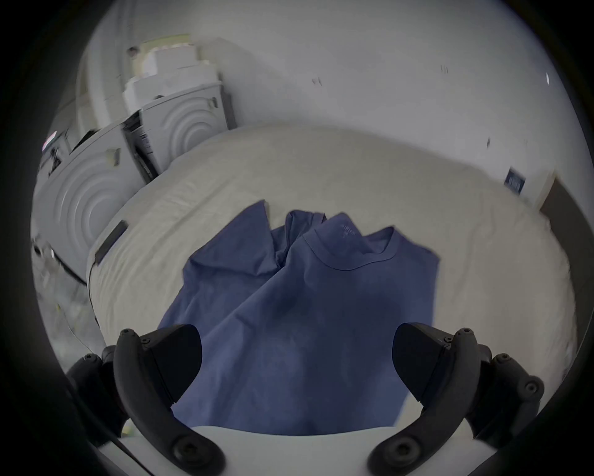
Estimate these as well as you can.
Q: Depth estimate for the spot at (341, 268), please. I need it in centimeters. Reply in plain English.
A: Along the camera's viewing axis, the spot at (341, 268) is 23cm out.
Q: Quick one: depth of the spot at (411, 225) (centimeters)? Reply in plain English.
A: From the viewpoint of this photo, the spot at (411, 225) is 30cm away.
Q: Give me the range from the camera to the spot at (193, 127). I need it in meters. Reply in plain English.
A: In this image, the depth of the spot at (193, 127) is roughly 0.73m.
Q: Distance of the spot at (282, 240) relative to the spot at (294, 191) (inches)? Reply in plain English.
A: The actual distance between the spot at (294, 191) and the spot at (282, 240) is close to 6in.
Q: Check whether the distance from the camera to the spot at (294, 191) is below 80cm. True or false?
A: true
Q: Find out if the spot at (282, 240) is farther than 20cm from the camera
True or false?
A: true
